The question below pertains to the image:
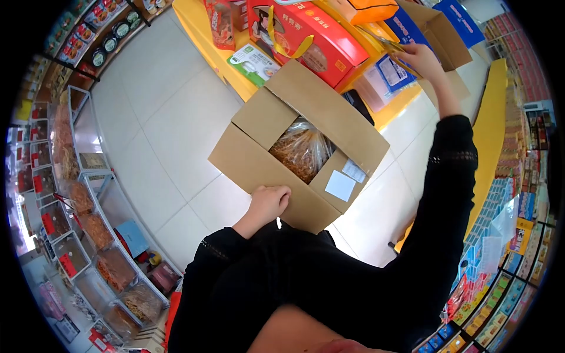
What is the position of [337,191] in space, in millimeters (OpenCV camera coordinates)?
(141, 49, 464)

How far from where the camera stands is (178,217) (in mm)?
1293

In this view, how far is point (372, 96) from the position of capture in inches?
21.69

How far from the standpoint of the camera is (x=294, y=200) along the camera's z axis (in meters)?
0.47

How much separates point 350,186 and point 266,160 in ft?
0.76

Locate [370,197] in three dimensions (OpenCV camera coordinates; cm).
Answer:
(69.9, 19.8, 134.5)

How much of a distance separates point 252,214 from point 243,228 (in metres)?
0.04

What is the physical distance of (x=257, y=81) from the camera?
55.1 centimetres

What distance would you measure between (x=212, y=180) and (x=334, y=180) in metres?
0.98

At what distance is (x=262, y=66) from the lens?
548 millimetres

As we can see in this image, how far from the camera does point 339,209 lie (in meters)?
0.46

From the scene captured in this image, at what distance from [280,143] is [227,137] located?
0.14 m

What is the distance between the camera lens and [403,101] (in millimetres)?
659

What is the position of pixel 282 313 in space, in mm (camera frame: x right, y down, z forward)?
(-2, 173, 176)

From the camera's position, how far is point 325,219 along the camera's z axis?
469 millimetres

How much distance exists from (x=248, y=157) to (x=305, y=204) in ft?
0.62

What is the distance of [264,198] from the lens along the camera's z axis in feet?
1.33
